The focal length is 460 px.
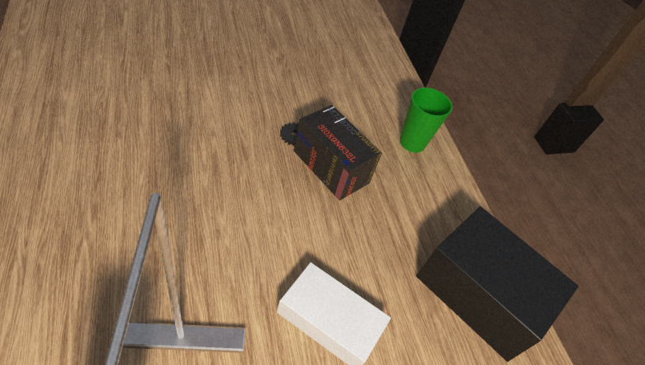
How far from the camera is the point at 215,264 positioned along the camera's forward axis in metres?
0.657

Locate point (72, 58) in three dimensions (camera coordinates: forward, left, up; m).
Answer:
(0.864, 0.473, 0.234)

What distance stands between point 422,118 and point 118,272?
21.17 inches

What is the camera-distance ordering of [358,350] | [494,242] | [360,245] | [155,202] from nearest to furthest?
[155,202], [358,350], [494,242], [360,245]

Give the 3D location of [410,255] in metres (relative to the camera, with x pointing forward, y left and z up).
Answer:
(0.725, -0.139, -0.116)

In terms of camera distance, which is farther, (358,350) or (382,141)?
(382,141)

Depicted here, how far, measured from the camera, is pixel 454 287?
25.50 inches

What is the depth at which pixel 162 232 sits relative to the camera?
0.380 meters

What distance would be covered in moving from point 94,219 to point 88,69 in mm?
342

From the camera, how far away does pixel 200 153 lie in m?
0.778

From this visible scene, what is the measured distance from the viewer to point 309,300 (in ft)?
1.984

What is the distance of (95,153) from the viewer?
2.429 ft

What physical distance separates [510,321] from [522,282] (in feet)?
0.192

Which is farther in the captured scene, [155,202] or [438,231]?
[438,231]

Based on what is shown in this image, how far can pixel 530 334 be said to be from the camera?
584mm

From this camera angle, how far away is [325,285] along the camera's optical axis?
62.2 cm

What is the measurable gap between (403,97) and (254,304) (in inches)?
21.79

